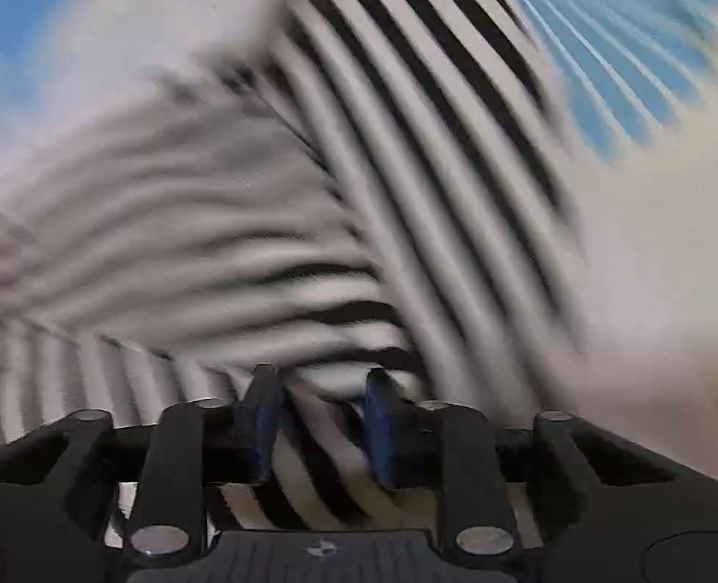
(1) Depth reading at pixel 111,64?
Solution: 30.3 centimetres
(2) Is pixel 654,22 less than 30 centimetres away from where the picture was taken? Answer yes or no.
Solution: yes
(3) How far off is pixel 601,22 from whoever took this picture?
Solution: 19.9 centimetres
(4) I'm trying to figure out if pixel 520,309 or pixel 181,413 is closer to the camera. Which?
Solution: pixel 181,413
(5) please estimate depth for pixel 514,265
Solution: 18.3 centimetres
